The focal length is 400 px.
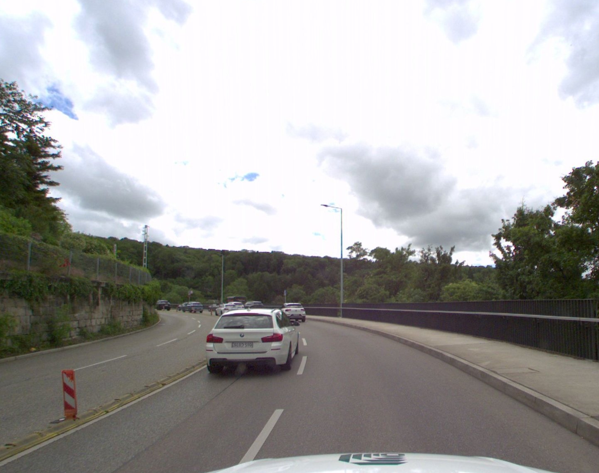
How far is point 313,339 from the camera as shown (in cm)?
1722

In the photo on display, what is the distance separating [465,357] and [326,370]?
10.5 feet

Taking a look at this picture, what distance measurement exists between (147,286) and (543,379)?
28.3m

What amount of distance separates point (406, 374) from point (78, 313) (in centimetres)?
1564

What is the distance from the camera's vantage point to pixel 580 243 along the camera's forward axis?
441 inches

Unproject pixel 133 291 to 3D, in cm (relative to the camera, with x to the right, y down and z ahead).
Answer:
(-938, 332, 2525)

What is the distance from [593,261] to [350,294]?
39.9 meters

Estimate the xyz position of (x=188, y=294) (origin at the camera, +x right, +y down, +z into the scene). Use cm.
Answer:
(-2021, 1110, 7993)

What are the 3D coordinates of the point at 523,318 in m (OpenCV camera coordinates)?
(6.44, 2.27, 10.50)

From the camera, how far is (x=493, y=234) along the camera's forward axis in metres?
17.6

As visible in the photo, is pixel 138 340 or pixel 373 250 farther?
pixel 373 250

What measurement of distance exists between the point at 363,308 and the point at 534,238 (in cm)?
1927

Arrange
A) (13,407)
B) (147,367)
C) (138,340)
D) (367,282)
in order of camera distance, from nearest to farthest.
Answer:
1. (13,407)
2. (147,367)
3. (138,340)
4. (367,282)

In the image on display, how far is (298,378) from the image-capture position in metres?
8.13

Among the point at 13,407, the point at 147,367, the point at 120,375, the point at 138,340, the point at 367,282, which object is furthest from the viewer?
the point at 367,282

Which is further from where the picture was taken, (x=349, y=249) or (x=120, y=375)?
(x=349, y=249)

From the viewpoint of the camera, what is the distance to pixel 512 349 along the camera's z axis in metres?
9.42

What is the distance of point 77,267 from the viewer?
20.4 meters

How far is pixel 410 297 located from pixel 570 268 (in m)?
16.2

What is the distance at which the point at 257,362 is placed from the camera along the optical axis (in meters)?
7.82

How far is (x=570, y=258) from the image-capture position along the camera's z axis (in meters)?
12.3

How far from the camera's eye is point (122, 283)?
24911mm
